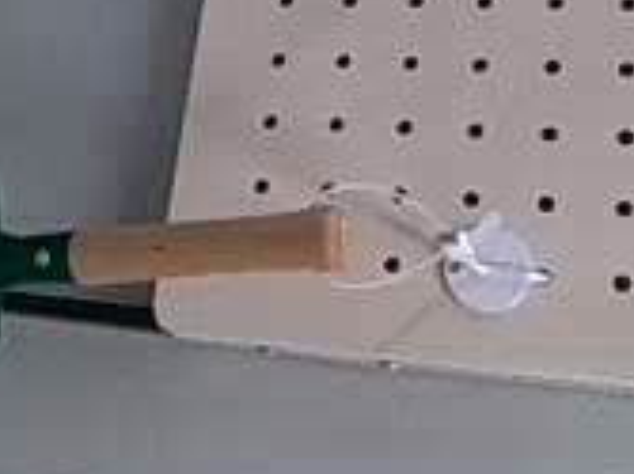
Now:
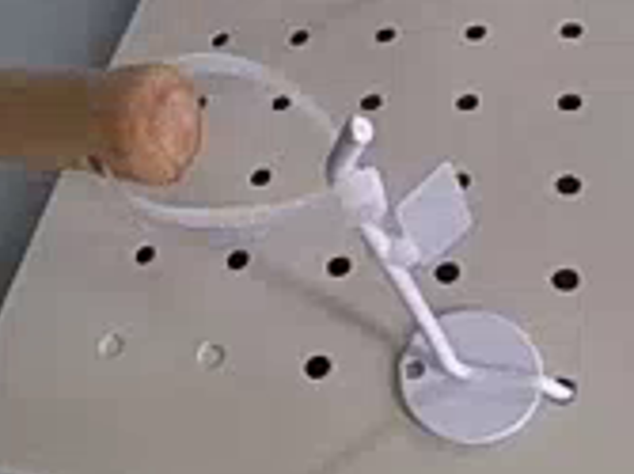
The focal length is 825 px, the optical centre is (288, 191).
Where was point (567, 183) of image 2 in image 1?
[549, 133]
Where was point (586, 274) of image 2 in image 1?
[559, 200]
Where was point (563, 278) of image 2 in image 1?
[545, 203]
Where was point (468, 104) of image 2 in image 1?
[481, 66]
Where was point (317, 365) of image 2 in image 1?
[391, 263]
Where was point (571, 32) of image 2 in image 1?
[555, 4]
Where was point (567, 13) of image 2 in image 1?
out of view
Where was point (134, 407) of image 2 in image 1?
[275, 295]
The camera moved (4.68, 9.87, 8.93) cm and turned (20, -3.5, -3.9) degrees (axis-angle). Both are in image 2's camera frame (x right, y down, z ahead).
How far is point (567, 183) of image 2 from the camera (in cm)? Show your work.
Same point in image 1: (549, 133)
Lens distortion: small
Without the rotation = (549, 133) rotated by (-20, 3.5, 3.9) degrees = (612, 451)
Disparity in y = 451 − 183 = 268 px
Pixels from centre = 451 − 191 = 260 px
Depth = (focal length × move down − pixels from centre × move ahead) / disparity = (825 × 9.87 − 260 × 8.93) / 268 = (8142.75 − 2321.8) / 268 = 5820.95 / 268 = 21.7 cm
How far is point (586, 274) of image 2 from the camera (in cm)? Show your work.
Same point in image 1: (559, 200)
Lens distortion: small
Without the rotation = (559, 200) rotated by (-20, 3.5, 3.9) degrees = (627, 528)
Disparity in y = 528 − 274 = 254 px
Pixels from centre = 528 − 191 = 337 px
Depth = (focal length × move down − pixels from centre × move ahead) / disparity = (825 × 9.87 − 337 × 8.93) / 254 = (8142.75 − 3009.41) / 254 = 5133.34 / 254 = 20.2 cm
